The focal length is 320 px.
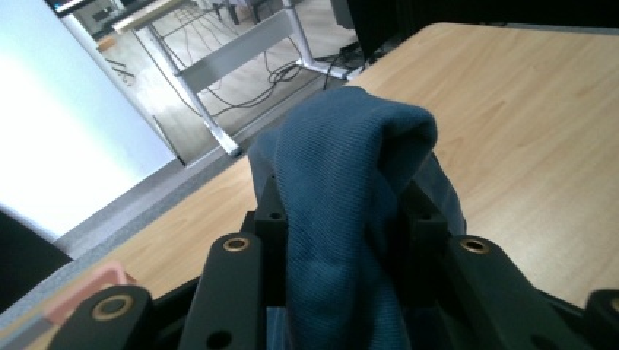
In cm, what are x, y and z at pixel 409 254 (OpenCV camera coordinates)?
(2.4, 1.9, 7.5)

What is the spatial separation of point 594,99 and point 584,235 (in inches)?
6.39

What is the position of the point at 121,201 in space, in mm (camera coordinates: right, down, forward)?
(-1002, 143, 1682)

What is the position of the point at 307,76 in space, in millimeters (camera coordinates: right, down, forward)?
(-16, -655, 2098)

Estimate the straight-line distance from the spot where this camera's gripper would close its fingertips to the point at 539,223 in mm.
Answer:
212

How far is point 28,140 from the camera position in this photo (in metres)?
1.36

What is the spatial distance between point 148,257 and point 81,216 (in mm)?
1579

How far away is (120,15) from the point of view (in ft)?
4.52

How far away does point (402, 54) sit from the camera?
500 millimetres

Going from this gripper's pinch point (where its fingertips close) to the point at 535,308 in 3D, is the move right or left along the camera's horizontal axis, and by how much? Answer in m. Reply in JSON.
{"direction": "right", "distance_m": 0.028}

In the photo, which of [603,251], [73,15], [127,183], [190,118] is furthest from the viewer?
[190,118]

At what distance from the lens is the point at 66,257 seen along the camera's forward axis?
1195mm

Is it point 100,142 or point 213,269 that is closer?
point 213,269

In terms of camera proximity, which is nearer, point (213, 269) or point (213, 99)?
point (213, 269)

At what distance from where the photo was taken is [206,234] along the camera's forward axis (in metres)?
0.37

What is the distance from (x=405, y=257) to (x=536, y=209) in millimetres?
235

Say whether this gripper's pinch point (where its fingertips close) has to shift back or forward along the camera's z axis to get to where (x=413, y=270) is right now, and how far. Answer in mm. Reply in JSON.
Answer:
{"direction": "back", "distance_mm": 37}

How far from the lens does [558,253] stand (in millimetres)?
223

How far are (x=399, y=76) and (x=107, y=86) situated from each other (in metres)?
1.46

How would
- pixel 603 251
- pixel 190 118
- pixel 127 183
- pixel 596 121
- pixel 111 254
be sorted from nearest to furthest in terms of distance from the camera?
pixel 603 251
pixel 596 121
pixel 111 254
pixel 127 183
pixel 190 118

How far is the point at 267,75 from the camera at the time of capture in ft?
7.52

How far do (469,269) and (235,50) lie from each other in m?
1.96

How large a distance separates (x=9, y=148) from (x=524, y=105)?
1.80 m

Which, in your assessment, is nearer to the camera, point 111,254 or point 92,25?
point 111,254

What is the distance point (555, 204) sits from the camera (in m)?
0.25

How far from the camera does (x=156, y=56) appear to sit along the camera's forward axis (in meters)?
1.75

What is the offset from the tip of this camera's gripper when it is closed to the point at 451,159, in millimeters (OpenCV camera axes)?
(133, -23, 203)
